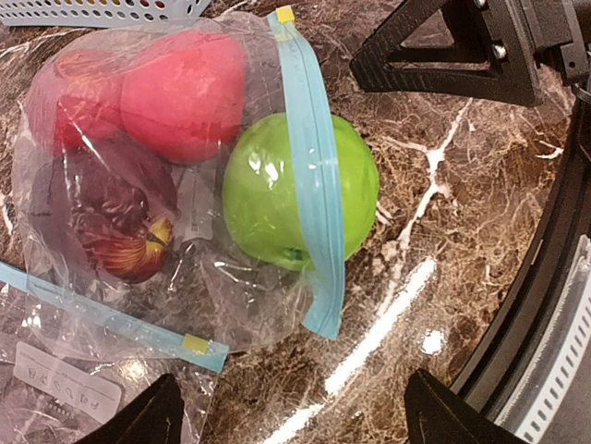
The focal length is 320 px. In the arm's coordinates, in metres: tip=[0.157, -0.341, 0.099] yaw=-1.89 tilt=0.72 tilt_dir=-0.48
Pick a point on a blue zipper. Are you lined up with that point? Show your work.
Blue zipper: at (312, 142)
Spot straight below the gripper: (274, 357)
Offset right in the picture ≈ 0.004 m
Offset up in the picture ≈ 0.075 m
Picture right, in the arm's axes = (cos(yaw), sin(yaw)) = (cos(-1.89), sin(-1.89)) = (-0.314, -0.949)
Picture up, in the arm's axes = (-sin(yaw), cos(yaw)) = (0.949, -0.314)
Move = offset right · picture right + offset up · picture up = 0.004 · (-0.314, -0.949) + 0.075 · (0.949, -0.314) = (0.070, -0.027) m
Goal = tip + move = (0.157, -0.341) + (0.070, -0.027) = (0.227, -0.368) m
Distance to move = √(0.070² + (-0.027)²) = 0.075 m
Lined up (within 0.02 m)? 0.075 ≥ 0.02, so no
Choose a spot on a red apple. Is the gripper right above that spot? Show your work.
Red apple: at (186, 85)
Spot straight below the gripper: (274, 357)
Offset right in the picture ≈ -0.048 m
Offset up in the picture ≈ 0.129 m
Picture right, in the arm's axes = (cos(yaw), sin(yaw)) = (cos(-1.89), sin(-1.89)) = (-0.314, -0.949)
Picture up, in the arm's axes = (-sin(yaw), cos(yaw)) = (0.949, -0.314)
Move = offset right · picture right + offset up · picture up = -0.048 · (-0.314, -0.949) + 0.129 · (0.949, -0.314) = (0.137, 0.005) m
Goal = tip + move = (0.157, -0.341) + (0.137, 0.005) = (0.294, -0.336) m
Distance to move = √(0.137² + 0.005²) = 0.137 m
Lined up (within 0.02 m)? 0.137 ≥ 0.02, so no
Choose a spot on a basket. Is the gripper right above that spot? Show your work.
Basket: at (90, 16)
Spot straight below the gripper: (274, 357)
Offset right in the picture ≈ -0.171 m
Offset up in the picture ≈ 0.267 m
Picture right, in the arm's axes = (cos(yaw), sin(yaw)) = (cos(-1.89), sin(-1.89)) = (-0.314, -0.949)
Picture up, in the arm's axes = (-sin(yaw), cos(yaw)) = (0.949, -0.314)
Move = offset right · picture right + offset up · picture up = -0.171 · (-0.314, -0.949) + 0.267 · (0.949, -0.314) = (0.307, 0.078) m
Goal = tip + move = (0.157, -0.341) + (0.307, 0.078) = (0.464, -0.263) m
Distance to move = √(0.307² + 0.078²) = 0.317 m
Lined up (within 0.02 m)? 0.317 ≥ 0.02, so no
